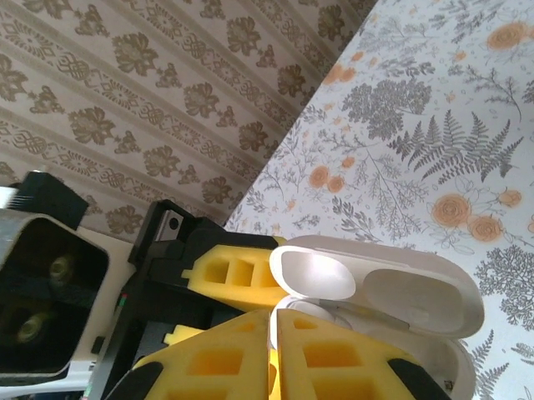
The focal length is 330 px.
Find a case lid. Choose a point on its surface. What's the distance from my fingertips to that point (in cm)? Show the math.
Where the fingertips would meet: at (273, 323), depth ≈ 9.3 cm
Case lid: at (418, 289), depth ≈ 8.5 cm
Forward = object depth - fingertip depth = 8.5 - 9.3 = -0.8 cm
Right of the fingertips ≈ 3.8 cm
Down from the fingertips ≈ -1.2 cm
Distance = √(forward² + right² + down²) = √((-0.8)² + 3.8² + (-1.2)²) = 4.1 cm
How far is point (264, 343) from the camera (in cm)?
7.0
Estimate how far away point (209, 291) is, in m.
0.12
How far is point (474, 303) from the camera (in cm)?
7.7
